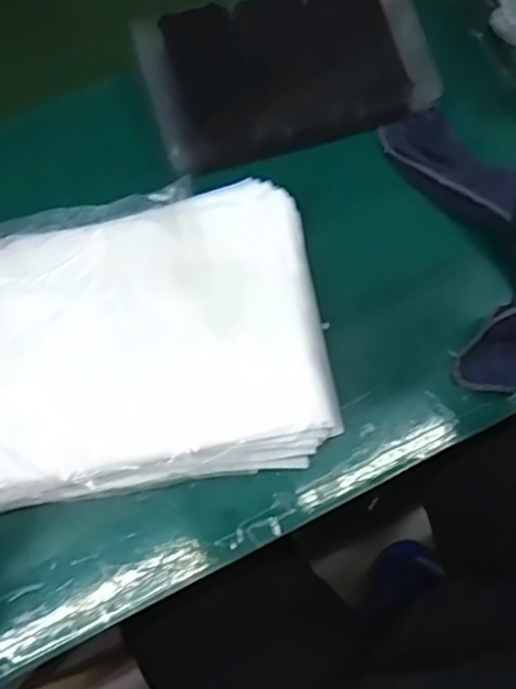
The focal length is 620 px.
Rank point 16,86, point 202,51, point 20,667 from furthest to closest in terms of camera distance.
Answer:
point 16,86 → point 202,51 → point 20,667

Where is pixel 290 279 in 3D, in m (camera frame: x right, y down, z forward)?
(0.022, -0.038, 0.389)

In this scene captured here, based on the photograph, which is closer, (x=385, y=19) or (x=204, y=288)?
(x=204, y=288)

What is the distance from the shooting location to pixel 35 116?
562 millimetres

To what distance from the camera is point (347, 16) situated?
45.0 cm

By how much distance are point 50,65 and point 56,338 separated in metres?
0.294

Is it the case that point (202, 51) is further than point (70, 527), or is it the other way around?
point (202, 51)

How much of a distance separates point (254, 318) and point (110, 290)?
8.5 centimetres

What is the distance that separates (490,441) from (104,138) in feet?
1.374

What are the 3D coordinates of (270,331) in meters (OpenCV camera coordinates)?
(0.009, -0.006, 0.378)

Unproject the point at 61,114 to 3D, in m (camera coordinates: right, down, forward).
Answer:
(-0.161, -0.189, 0.563)

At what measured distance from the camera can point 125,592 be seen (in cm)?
36.7

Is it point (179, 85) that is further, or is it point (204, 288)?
point (179, 85)

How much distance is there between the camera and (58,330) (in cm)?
36.9

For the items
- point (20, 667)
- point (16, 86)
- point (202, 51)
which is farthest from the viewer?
point (16, 86)

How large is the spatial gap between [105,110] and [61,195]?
0.081 m

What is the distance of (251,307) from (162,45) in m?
0.202

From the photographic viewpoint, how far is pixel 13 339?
368mm

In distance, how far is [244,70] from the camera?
0.442 meters

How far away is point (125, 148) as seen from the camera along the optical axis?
572mm

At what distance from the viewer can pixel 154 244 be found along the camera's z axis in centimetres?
38.6

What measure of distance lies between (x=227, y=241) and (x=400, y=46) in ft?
0.634

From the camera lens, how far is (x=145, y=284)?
378mm
